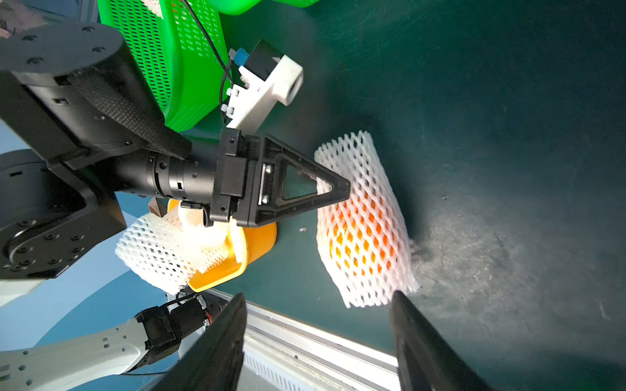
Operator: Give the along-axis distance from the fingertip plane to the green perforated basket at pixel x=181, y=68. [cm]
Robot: 22 centimeters
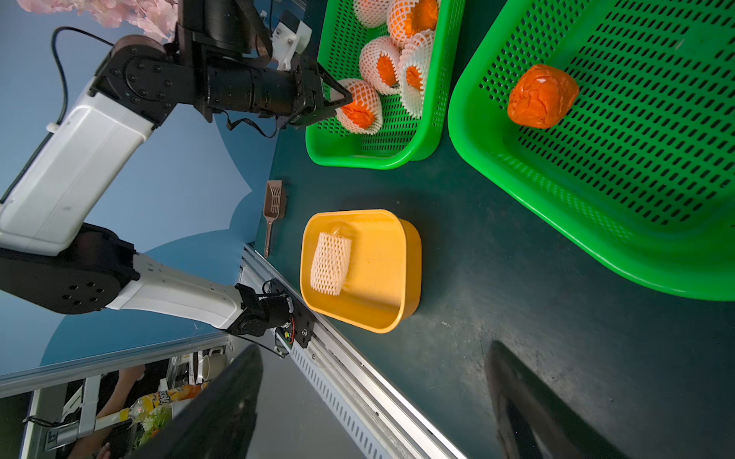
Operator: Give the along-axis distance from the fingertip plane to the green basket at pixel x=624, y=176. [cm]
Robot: 18 centimeters
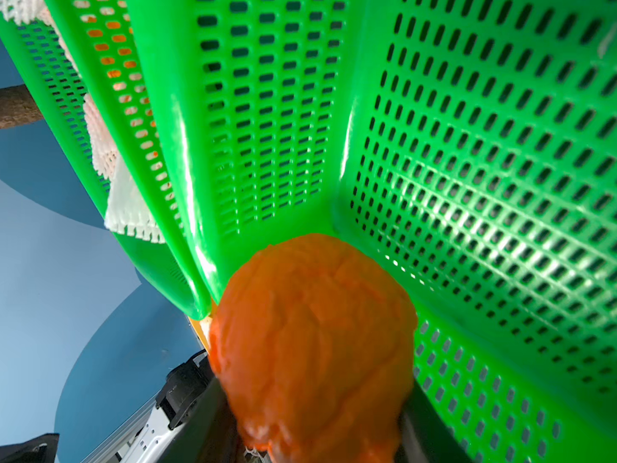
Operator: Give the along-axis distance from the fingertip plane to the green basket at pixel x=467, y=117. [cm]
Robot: 6 centimeters
